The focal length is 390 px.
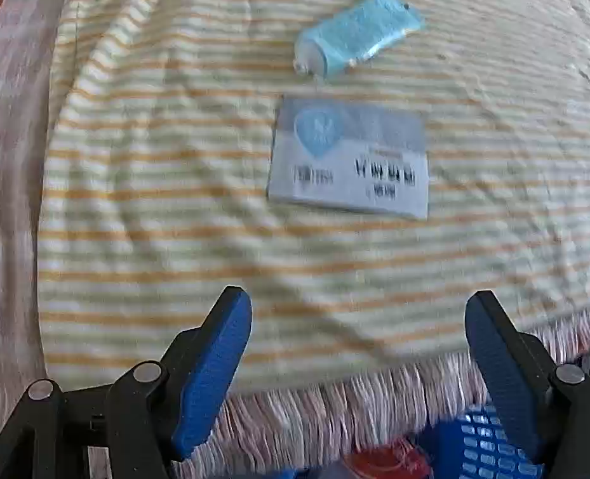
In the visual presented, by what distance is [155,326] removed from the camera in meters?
0.16

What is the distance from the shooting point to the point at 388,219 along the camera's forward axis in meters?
0.18

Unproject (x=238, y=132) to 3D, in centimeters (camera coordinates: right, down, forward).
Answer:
(-2.8, -5.1, 18.2)

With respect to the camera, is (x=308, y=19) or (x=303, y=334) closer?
(x=303, y=334)

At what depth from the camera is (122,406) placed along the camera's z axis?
0.07m

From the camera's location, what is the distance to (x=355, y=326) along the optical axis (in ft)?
0.55

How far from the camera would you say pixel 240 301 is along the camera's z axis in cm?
11.6

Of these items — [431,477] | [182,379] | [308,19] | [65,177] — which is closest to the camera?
[182,379]

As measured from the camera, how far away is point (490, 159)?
200mm

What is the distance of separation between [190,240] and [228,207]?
2.3 centimetres

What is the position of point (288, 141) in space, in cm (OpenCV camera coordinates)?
(-0.4, -4.7, 18.3)

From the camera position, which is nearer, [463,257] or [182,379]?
[182,379]

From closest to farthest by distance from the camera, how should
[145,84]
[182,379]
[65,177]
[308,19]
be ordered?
[182,379]
[65,177]
[145,84]
[308,19]

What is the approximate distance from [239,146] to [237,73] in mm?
45

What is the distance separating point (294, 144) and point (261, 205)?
0.03 meters

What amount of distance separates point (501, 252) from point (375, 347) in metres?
0.09

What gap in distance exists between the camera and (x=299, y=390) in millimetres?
159

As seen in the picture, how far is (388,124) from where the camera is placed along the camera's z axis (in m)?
0.20

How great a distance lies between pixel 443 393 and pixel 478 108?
16.4 cm

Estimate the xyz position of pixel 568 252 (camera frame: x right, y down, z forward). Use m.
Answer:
(0.161, 0.012, 0.193)

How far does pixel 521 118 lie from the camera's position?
8.39 inches

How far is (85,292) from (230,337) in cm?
8.8

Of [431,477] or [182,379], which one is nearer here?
[182,379]
